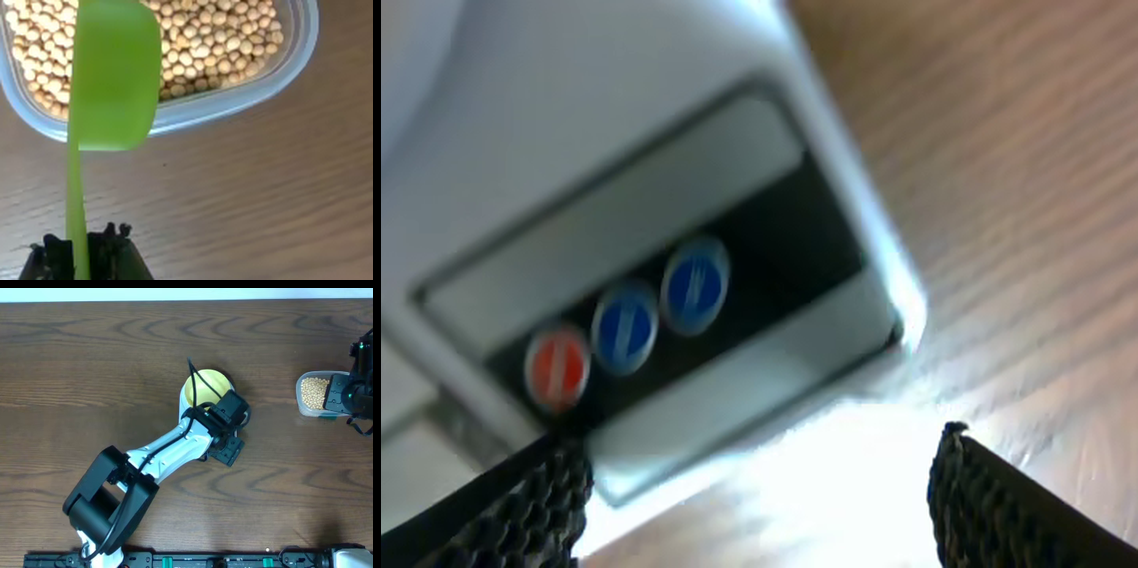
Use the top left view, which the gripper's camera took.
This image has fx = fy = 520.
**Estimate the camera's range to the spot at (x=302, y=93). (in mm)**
343

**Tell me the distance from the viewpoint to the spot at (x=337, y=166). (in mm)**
346

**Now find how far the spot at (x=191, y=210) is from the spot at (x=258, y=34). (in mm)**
116

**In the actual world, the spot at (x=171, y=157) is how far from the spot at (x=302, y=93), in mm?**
89

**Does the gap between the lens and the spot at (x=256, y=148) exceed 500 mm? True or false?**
False.

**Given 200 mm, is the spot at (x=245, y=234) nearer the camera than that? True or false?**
False.

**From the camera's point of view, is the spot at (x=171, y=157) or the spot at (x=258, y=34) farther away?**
spot at (x=171, y=157)

